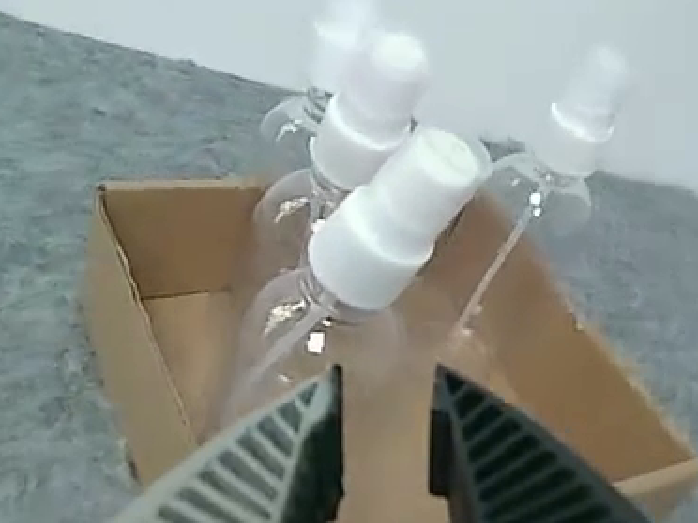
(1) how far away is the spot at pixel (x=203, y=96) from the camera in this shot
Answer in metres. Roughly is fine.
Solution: 0.51 m
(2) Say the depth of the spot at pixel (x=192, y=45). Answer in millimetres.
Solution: 546 mm
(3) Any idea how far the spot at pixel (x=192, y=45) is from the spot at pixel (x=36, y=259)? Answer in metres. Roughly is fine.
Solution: 0.21 m
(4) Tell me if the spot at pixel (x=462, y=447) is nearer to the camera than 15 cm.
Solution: yes
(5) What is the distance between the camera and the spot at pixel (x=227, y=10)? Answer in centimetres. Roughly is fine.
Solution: 53 cm
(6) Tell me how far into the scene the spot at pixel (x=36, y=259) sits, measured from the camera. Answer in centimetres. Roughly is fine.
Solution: 39 cm
